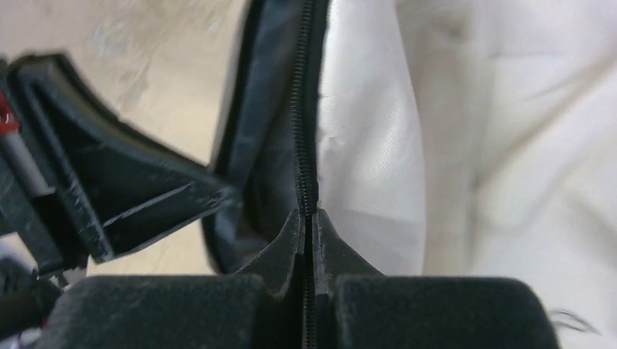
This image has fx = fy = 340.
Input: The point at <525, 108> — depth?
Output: about 21.5 cm
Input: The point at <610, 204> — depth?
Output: about 18.1 cm
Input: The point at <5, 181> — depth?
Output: about 13.4 cm
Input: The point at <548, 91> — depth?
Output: about 20.9 cm
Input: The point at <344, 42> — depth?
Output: about 14.4 cm
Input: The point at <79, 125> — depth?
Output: about 15.0 cm
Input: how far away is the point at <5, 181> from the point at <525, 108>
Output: about 27.8 cm
